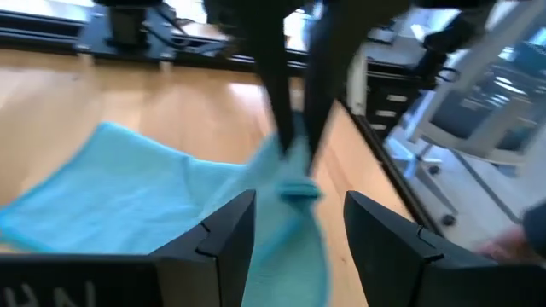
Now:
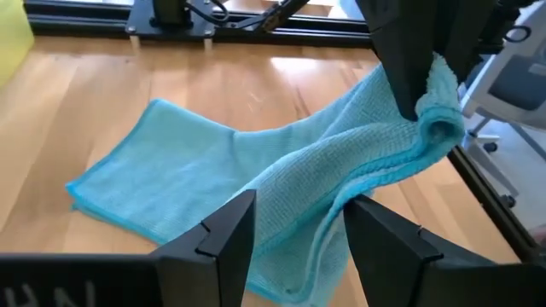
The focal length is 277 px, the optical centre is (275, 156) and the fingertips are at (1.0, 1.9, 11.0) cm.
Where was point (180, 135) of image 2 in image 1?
[130, 160]
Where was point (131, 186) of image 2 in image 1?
[70, 215]
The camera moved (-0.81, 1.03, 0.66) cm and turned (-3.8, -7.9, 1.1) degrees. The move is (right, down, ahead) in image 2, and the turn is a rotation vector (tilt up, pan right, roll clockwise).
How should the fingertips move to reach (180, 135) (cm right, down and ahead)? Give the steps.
In image 1: (130, 160)
Lens distortion: small
Without the rotation = (130, 160) rotated by (3.8, 7.9, -1.1) degrees = (175, 144)
Parallax in y = 144 - 135 = 9 px, too small to triangulate
Depth ~ 31.6 cm
Right of the camera = (x - centre x) * depth / focal length = (180 - 275) * 31.6 / 277 = -10.8 cm
Down from the camera = (y - centre y) * depth / focal length = (135 - 156) * 31.6 / 277 = -2.4 cm
From the fingertips = (right, down, depth) - fingertips = (-10.8, -2.4, 31.6) - (1.0, 1.9, 11.0) = (-11.8, -4.3, 20.6) cm
Between the fingers? no
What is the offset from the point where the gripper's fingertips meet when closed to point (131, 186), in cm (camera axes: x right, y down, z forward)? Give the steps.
In image 1: (70, 215)
Lens distortion: small
Without the rotation = (70, 215) rotated by (3.8, 7.9, -1.1) degrees = (127, 195)
Parallax in y = 195 - 186 = 9 px, too small to triangulate
Depth ~ 26.7 cm
Right of the camera = (x - centre x) * depth / focal length = (131 - 275) * 26.7 / 277 = -13.9 cm
Down from the camera = (y - centre y) * depth / focal length = (186 - 156) * 26.7 / 277 = 2.9 cm
From the fingertips = (right, down, depth) - fingertips = (-13.9, 2.9, 26.7) - (1.0, 1.9, 11.0) = (-14.9, 1.0, 15.7) cm
Between the fingers? no
